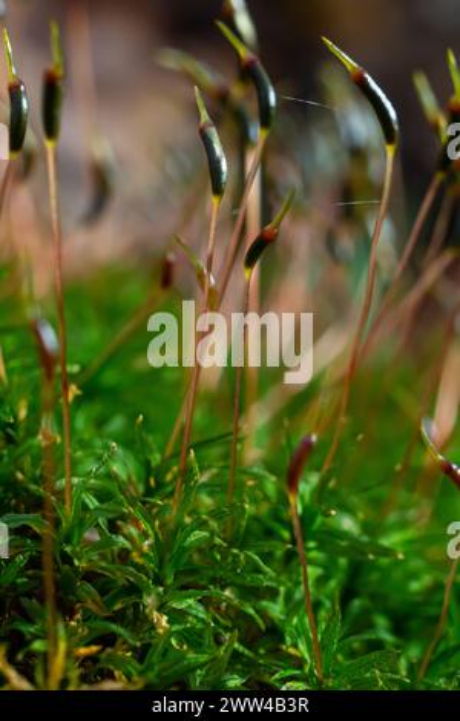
Operator: What is the depth value of the slender stalk @ x=62, y=318?
Robot: 5.8 centimeters.
Operator: What's the depth to the curved capsule @ x=52, y=89?
Robot: 5.9 centimeters.
Operator: Estimate depth: the dark green capsule @ x=212, y=149.
Robot: 5.7 centimeters.
